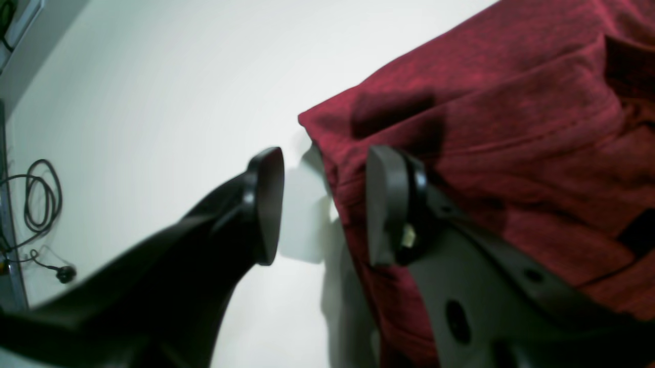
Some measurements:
Prompt: Determine whether the point at (271, 93) is positioned farther from the camera than the point at (561, 226).
Response: Yes

Prompt: Is the point at (468, 320) or the point at (623, 41) the nearer one?
Response: The point at (468, 320), it seems.

Prompt: From where the camera is, is the point at (289, 128) the more distant one compared to the point at (529, 106)?
Response: Yes

Prompt: depth from camera for the point at (636, 213)
In mm, please.
Response: Estimated at 105 mm.

Prompt: Not the pixel distance, the real one: how far is the point at (271, 93) from the point at (468, 320)? In mm, please.
Response: Roughly 169 mm in a straight line.

Prompt: Can you estimate how far the point at (636, 213) is from the point at (289, 128)? In mm, please.
Response: About 170 mm.

